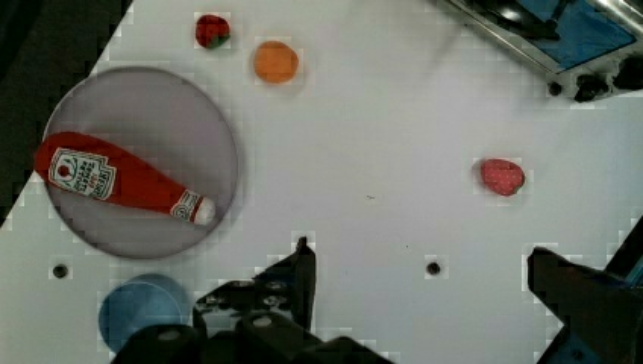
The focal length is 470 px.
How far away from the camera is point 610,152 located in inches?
24.23

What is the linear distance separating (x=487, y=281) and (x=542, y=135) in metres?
0.205

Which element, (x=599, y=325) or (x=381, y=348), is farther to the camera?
(x=381, y=348)

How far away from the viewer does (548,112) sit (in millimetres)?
620

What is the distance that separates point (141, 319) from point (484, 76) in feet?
1.790

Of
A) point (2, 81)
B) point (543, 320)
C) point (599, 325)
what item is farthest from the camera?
point (2, 81)

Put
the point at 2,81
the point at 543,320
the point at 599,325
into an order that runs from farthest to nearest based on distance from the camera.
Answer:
the point at 2,81 > the point at 543,320 > the point at 599,325

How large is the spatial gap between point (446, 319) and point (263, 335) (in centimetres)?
55.9

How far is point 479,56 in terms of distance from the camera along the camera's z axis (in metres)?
0.628

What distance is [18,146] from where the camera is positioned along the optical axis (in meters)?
1.353

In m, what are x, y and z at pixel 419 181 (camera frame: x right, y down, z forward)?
(0.121, 0.005, 0.619)

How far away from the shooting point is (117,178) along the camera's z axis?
55.2cm

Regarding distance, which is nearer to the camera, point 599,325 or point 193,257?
point 599,325

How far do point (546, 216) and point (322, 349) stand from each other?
600mm

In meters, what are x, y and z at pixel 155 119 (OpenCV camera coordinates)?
(-0.222, -0.075, 0.604)

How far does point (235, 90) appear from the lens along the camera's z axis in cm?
63.0

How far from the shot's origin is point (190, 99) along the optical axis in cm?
61.4

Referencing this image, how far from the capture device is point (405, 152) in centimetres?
62.1

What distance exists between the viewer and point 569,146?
617 millimetres

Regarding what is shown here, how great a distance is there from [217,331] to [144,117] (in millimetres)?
549

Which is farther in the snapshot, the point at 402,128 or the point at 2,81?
the point at 2,81

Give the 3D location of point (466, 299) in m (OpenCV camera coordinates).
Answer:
(0.180, 0.159, 0.609)

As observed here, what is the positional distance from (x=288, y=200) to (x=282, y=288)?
50.0cm
